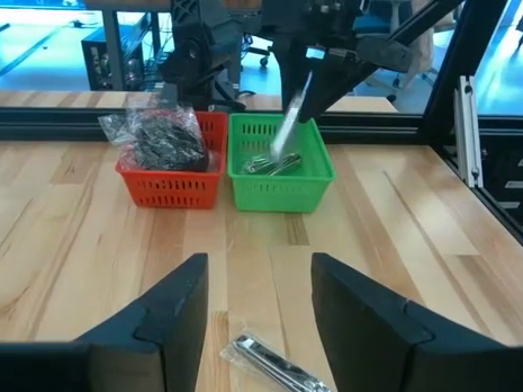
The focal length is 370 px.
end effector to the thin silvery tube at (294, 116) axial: 31.9 centimeters.
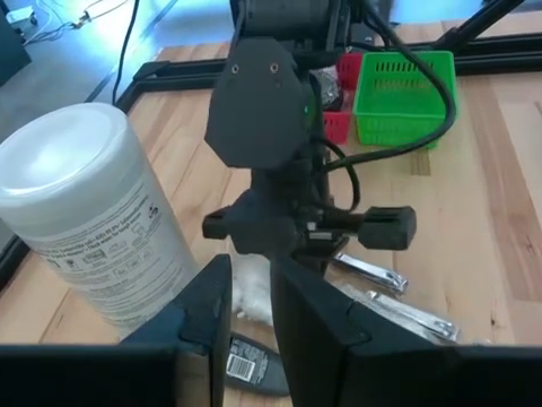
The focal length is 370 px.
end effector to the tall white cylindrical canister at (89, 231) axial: 11.5 centimeters.
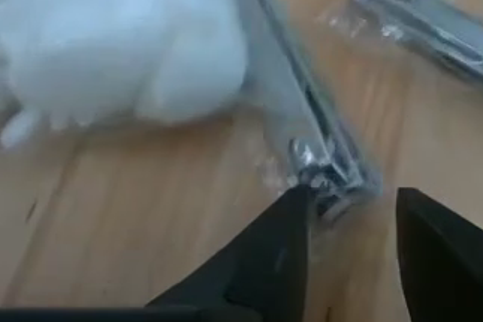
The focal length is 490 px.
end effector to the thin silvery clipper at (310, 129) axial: 1.7 centimeters.
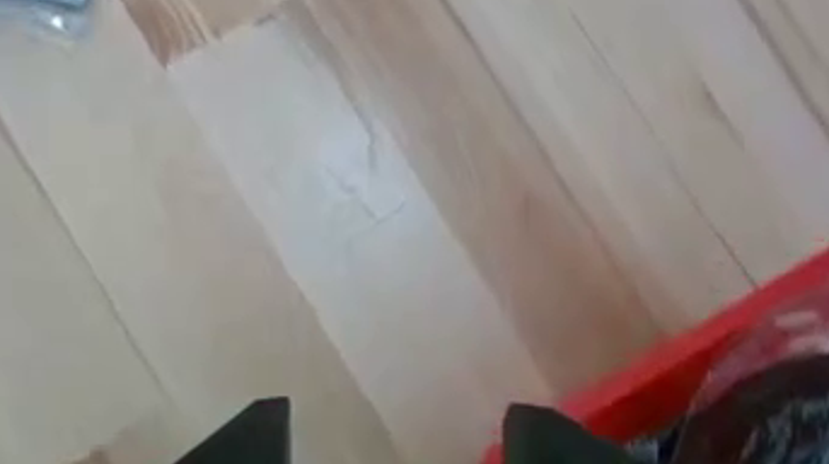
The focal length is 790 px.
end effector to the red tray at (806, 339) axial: 6.1 centimeters.
